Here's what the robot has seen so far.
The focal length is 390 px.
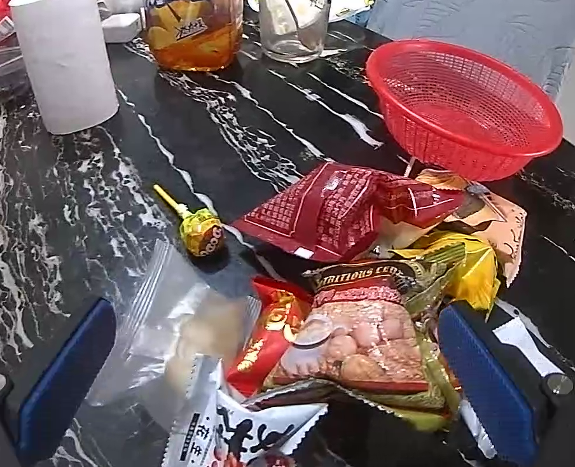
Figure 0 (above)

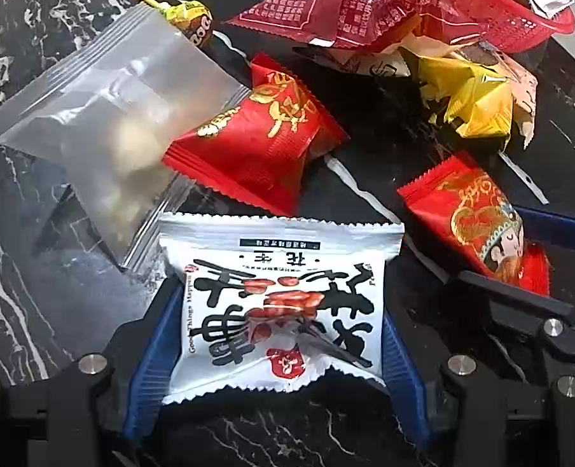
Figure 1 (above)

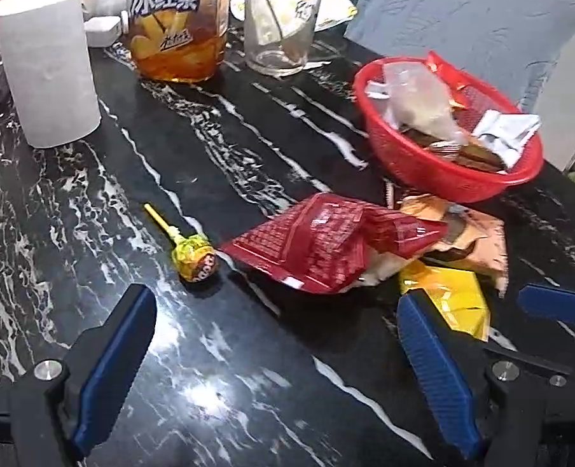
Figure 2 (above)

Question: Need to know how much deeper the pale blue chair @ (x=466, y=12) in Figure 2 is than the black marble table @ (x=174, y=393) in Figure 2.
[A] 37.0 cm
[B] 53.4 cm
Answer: A

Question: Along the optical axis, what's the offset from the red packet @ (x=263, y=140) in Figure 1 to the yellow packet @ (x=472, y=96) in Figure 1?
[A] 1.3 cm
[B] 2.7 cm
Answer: B

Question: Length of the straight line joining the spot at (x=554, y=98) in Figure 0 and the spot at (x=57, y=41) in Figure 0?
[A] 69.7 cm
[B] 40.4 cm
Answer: A

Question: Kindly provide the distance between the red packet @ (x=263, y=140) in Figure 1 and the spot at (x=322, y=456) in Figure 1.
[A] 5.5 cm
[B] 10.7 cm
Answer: B

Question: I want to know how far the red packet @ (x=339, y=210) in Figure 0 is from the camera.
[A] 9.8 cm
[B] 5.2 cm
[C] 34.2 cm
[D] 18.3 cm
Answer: D

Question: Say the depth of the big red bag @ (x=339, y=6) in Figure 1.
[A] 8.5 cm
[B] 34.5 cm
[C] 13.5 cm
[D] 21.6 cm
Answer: C

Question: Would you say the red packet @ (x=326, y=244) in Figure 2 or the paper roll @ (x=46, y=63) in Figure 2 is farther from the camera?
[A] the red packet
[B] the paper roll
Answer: B

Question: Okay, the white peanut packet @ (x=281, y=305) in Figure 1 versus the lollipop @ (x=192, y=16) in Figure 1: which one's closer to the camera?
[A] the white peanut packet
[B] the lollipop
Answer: A

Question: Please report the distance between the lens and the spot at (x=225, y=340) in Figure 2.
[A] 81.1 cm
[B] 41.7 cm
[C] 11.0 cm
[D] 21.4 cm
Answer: D

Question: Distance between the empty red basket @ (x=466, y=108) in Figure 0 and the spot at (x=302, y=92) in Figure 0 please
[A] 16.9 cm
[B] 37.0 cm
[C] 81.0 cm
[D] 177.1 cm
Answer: A

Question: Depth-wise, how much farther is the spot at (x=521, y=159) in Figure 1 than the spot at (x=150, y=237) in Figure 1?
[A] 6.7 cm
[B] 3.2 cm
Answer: A

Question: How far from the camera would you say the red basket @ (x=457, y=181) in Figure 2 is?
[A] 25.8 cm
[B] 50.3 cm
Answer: A

